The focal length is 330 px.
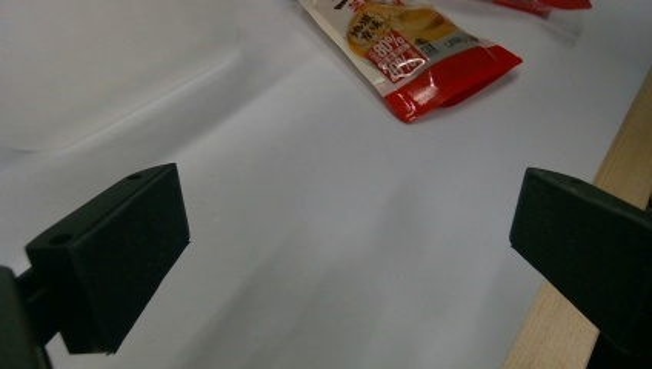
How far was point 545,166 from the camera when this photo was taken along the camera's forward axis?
0.564 ft

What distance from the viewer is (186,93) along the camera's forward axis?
0.614 ft

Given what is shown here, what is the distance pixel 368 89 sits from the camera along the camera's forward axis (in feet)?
0.64

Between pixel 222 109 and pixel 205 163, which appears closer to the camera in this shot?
pixel 205 163

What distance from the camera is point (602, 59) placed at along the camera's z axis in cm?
22.5

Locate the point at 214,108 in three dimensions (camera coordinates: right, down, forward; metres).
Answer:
(-0.061, -0.042, 0.182)

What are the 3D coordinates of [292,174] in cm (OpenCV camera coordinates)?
(-1.6, -0.5, 16.1)

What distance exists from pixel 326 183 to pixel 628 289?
114mm

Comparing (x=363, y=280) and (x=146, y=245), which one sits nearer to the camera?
(x=146, y=245)

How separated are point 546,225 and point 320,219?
0.295 ft

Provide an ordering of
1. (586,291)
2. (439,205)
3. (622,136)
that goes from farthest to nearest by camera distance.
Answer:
(622,136)
(439,205)
(586,291)

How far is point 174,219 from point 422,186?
0.379 feet

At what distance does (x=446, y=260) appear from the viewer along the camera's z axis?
0.14m

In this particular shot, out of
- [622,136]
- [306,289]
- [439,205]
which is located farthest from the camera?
[622,136]

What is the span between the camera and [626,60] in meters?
0.23

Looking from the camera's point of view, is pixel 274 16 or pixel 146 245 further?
pixel 274 16

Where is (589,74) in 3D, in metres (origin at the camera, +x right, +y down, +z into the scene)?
(0.172, -0.072, 0.216)

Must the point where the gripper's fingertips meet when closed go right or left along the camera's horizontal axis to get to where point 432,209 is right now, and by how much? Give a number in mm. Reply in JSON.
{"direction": "right", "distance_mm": 39}

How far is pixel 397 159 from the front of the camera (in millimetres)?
169

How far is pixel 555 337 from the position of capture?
0.414 feet

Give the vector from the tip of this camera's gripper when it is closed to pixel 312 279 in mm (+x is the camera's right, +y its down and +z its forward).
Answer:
(-15, 36, 22)

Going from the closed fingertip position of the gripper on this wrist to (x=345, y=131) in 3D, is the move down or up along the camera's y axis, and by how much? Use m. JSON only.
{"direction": "up", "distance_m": 0.030}

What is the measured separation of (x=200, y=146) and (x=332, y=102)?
0.08 metres

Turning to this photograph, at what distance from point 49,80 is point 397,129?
16.0cm

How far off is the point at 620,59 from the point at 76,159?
336 mm

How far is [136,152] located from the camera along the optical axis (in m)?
0.16

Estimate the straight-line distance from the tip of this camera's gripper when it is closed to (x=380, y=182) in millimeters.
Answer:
52
